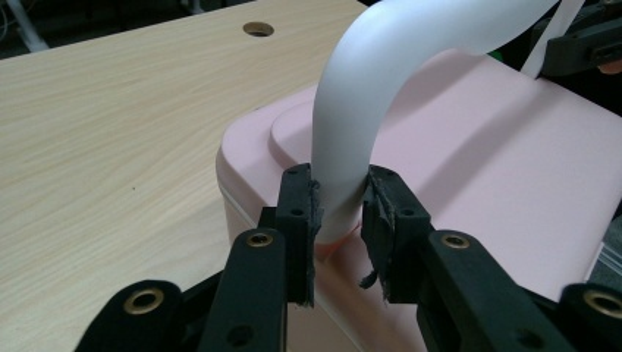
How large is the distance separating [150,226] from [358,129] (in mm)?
244

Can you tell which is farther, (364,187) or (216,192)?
(216,192)

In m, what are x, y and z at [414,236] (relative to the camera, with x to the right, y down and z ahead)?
(0.025, 0.015, 0.077)

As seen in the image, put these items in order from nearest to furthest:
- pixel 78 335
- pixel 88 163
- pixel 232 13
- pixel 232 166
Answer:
pixel 232 166 < pixel 78 335 < pixel 88 163 < pixel 232 13

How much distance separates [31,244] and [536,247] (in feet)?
1.093

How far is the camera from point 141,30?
0.459 metres

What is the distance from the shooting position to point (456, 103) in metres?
0.192

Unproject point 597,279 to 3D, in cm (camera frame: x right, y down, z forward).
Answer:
(98.4, 35.6, 107.7)

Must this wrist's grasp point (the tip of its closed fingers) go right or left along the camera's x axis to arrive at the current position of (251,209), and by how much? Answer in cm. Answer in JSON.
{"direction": "left", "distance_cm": 3.6}

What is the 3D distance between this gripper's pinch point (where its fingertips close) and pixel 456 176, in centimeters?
7.7

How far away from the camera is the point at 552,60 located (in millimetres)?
194

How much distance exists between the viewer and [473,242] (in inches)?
2.77

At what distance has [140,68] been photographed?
15.88 inches

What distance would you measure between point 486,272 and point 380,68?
5.3 cm

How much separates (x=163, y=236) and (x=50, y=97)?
0.229m

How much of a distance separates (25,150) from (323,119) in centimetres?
34.8

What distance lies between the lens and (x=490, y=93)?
0.660ft

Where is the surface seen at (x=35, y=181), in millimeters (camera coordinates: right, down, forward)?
(-245, 5, 282)

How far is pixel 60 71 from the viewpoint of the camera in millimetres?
377

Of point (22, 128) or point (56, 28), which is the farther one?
point (56, 28)

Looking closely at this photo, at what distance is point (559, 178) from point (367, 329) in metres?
0.146

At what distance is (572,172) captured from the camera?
0.560 ft

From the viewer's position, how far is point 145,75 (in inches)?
15.57

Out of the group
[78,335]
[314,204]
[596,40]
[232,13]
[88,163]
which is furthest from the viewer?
[232,13]

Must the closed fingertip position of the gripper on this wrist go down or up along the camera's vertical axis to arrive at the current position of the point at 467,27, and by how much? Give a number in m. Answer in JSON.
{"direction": "up", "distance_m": 0.047}

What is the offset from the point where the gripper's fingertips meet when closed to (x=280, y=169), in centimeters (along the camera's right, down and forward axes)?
(-2.4, -0.9, 3.3)

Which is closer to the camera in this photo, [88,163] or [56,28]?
[88,163]
